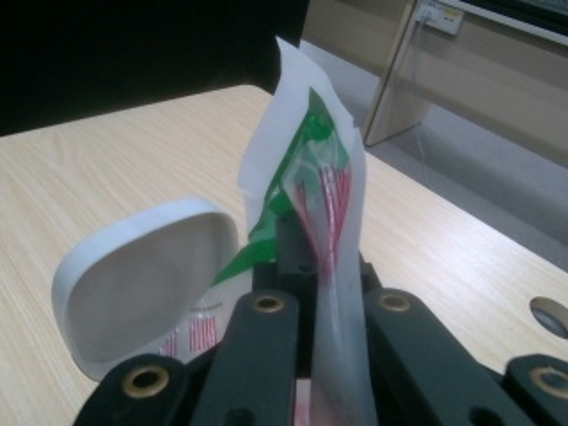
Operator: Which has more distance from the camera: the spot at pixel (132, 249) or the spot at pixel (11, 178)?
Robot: the spot at pixel (11, 178)
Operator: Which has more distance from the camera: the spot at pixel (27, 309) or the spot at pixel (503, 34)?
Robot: the spot at pixel (503, 34)
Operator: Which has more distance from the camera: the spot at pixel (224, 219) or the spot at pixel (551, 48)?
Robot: the spot at pixel (551, 48)
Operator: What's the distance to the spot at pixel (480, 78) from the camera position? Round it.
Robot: 154 cm
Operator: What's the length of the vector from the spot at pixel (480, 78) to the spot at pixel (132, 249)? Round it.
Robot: 172 cm
